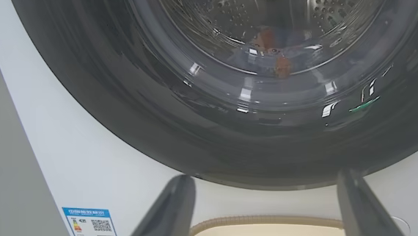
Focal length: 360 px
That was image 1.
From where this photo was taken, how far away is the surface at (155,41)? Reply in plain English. The depth of the surface at (155,41) is 0.399 meters.
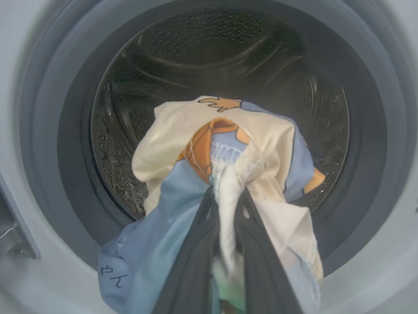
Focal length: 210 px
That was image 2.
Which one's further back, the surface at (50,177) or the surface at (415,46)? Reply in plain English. Seen from the camera, of the surface at (50,177) and the surface at (415,46) the further one is the surface at (50,177).
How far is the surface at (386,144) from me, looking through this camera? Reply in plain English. The surface at (386,144) has a depth from the camera of 0.160 meters.
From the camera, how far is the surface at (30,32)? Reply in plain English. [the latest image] The surface at (30,32) is at a depth of 0.129 meters.
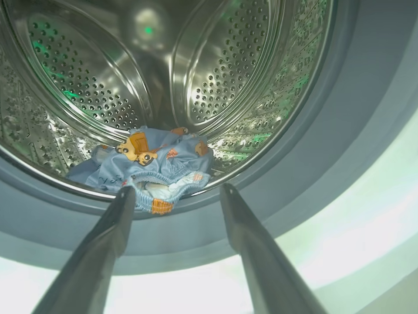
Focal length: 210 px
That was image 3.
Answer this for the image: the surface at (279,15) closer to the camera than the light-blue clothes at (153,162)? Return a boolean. false
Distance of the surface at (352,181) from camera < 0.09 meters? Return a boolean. false
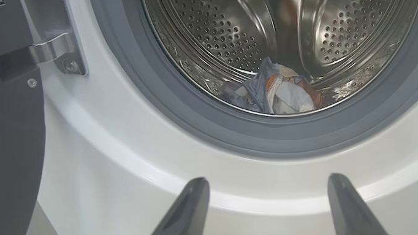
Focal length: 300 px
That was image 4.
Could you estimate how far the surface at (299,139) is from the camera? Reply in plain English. The photo places the surface at (299,139) at a depth of 0.324 meters.
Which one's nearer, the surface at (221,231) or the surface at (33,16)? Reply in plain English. Between the surface at (221,231) and the surface at (33,16), the lens is nearest to the surface at (33,16).
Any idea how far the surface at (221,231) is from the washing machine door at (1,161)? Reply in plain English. Measured in 3D, the distance from the surface at (221,231) to the washing machine door at (1,161) is 0.251 meters.
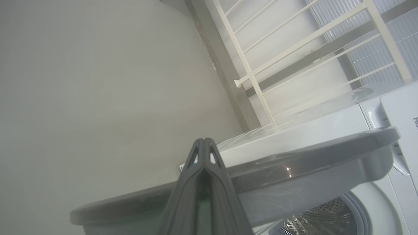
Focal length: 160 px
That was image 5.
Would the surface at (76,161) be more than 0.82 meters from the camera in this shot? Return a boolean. false
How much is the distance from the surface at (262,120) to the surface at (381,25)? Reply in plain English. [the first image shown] The distance separating the surface at (262,120) and the surface at (381,25) is roughly 0.168 meters.
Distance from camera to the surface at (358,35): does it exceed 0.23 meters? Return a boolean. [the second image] false
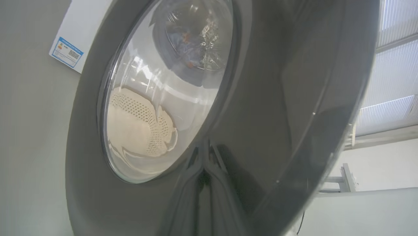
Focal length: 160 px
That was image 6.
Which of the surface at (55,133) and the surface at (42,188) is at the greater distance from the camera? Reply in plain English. Ranking the surface at (55,133) and the surface at (42,188) by depth, the farther comes out as the surface at (55,133).
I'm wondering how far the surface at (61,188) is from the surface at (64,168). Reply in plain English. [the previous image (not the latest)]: Measured point to point, the surface at (64,168) and the surface at (61,188) are 0.055 meters apart.
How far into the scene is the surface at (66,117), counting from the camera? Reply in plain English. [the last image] In camera coordinates, the surface at (66,117) has a depth of 0.493 meters.
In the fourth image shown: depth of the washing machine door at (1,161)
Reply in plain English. The washing machine door at (1,161) appears at a camera distance of 0.260 meters.
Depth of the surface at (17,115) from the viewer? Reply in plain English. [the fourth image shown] The distance from the camera to the surface at (17,115) comes out to 0.265 meters.
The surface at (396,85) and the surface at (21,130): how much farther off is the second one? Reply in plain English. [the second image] Along the viewing axis, the surface at (21,130) lies beyond the surface at (396,85) by 0.024 meters.
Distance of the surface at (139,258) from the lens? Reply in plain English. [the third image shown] The distance from the camera to the surface at (139,258) comes out to 0.173 meters.
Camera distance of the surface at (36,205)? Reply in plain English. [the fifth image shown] The camera is separated from the surface at (36,205) by 0.364 meters.
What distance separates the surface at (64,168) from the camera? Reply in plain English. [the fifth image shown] The surface at (64,168) has a depth from the camera of 0.437 meters.
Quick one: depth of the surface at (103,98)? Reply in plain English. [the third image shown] Looking through the camera, the surface at (103,98) is about 0.412 meters away.
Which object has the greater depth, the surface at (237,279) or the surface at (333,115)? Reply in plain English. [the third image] Of the pair the surface at (237,279) and the surface at (333,115), the one farther out is the surface at (237,279).
